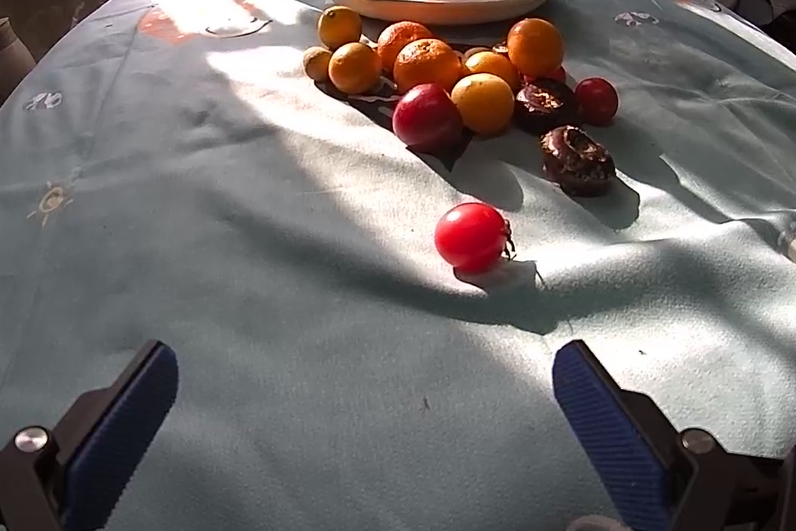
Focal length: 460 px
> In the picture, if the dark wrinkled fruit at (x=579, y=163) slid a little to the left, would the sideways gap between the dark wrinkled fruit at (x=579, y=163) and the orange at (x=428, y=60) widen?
no
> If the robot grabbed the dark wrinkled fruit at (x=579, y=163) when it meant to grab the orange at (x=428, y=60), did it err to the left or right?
right
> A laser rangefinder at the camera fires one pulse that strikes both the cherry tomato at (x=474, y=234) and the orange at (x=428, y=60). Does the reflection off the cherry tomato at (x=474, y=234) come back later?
no
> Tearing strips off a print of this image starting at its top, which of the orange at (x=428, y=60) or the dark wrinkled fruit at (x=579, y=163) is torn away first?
the orange
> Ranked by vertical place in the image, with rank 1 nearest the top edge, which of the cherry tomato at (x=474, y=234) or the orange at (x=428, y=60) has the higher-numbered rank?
the cherry tomato
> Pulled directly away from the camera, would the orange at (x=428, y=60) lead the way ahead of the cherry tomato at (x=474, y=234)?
yes
